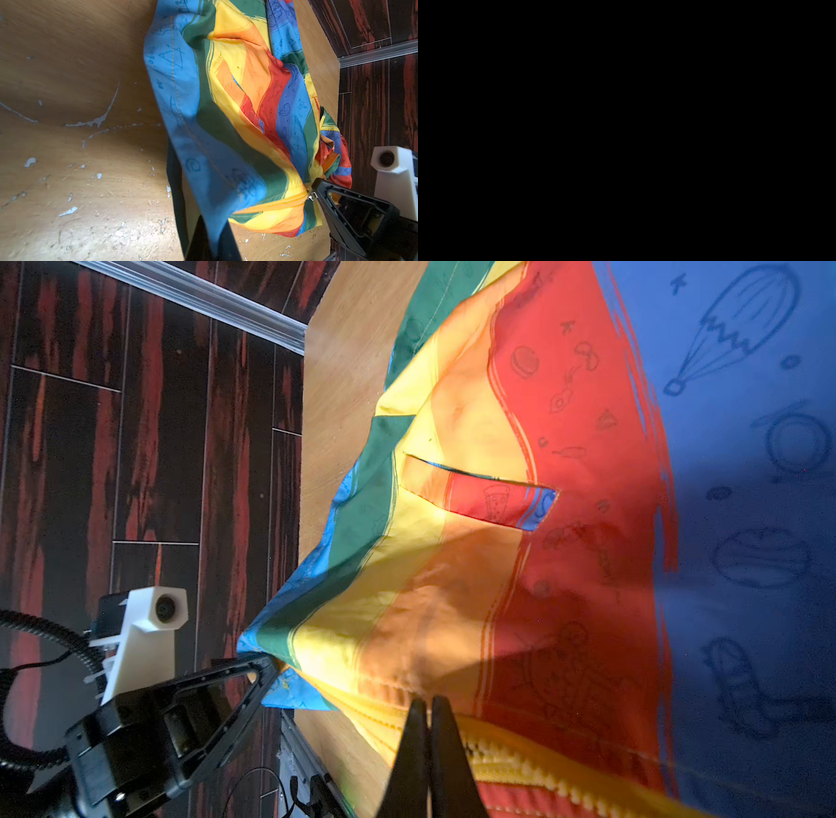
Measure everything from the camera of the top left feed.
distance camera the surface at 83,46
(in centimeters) 14.6 centimeters from the camera.
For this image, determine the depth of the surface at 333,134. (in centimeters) 49.2 centimeters or so.
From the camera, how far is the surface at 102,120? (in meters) Roughly 0.156 meters.
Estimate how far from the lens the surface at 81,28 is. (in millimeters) Roughly 145 millimeters from the viewpoint.
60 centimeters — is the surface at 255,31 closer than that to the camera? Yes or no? Yes.
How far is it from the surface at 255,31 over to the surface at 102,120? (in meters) approx 0.232 meters
